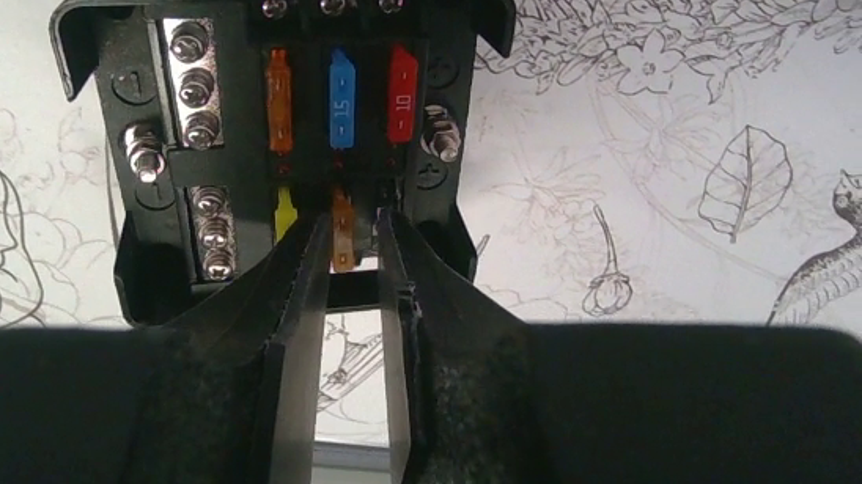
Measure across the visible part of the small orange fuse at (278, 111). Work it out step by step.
True size ≈ 2.3 cm
Endpoints: (277, 49), (280, 153)
Size in the image = sqrt((280 - 277)^2 + (153 - 49)^2) = 104 px
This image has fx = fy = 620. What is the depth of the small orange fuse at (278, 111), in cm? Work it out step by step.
Distance from the camera = focal length * true size / size in the image = 620 * 2.3 / 104 = 13.7 cm
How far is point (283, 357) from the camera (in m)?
0.077
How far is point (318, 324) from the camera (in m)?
0.133
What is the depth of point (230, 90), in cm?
12.9
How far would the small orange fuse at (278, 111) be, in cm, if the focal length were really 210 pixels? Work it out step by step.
Distance from the camera = focal length * true size / size in the image = 210 * 2.3 / 104 = 4.6 cm
